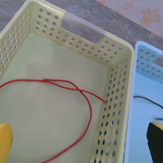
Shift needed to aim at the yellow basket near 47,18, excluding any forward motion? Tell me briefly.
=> Go 5.7 cm to the left and 4.0 cm up.
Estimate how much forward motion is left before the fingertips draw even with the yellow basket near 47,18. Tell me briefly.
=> The yellow basket near 47,18 is 22.5 cm ahead.
